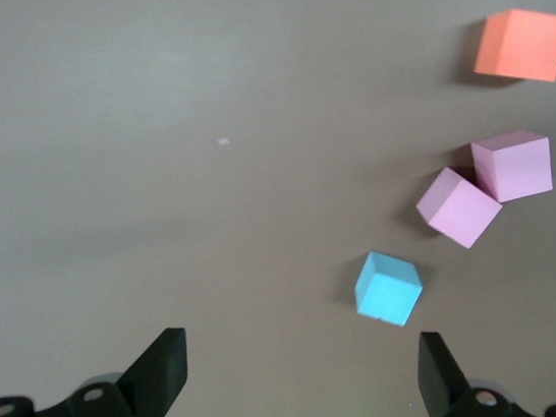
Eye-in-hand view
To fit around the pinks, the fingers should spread eight centimetres.
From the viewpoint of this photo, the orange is thirty-nine centimetres away.
